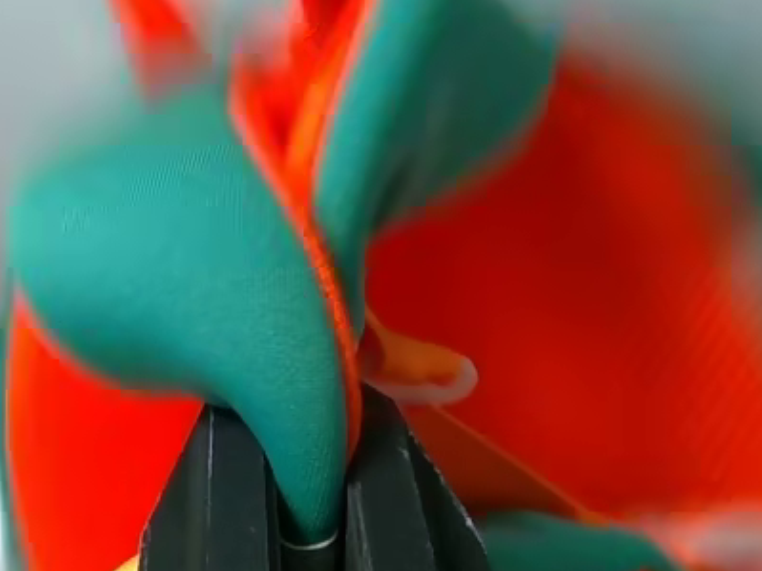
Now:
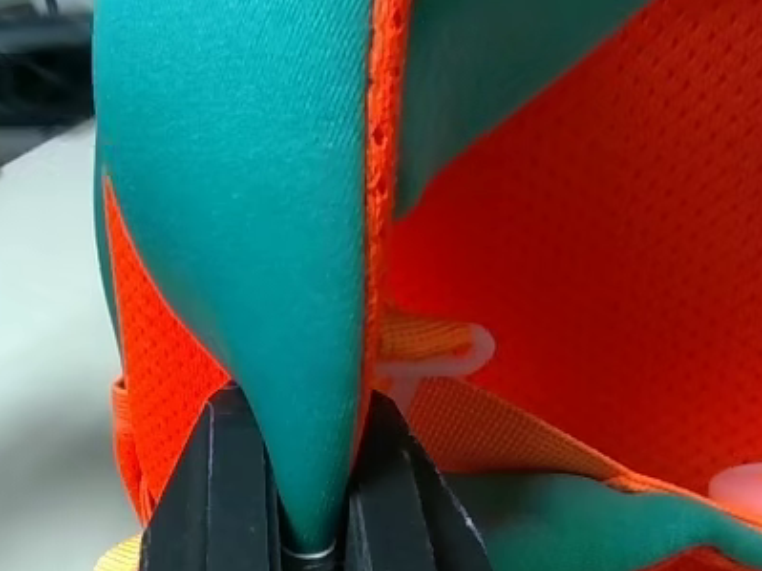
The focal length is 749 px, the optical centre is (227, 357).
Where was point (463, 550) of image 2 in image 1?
on the gripper
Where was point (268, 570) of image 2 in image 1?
on the gripper
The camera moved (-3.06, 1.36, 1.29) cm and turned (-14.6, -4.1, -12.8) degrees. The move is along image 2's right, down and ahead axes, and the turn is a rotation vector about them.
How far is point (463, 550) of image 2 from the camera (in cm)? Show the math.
Same point in image 1: it moves with the camera, so can't triangulate
Estimated depth ≈ 8.1 cm
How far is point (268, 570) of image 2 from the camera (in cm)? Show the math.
Same point in image 1: it moves with the camera, so can't triangulate
Estimated depth ≈ 7.8 cm
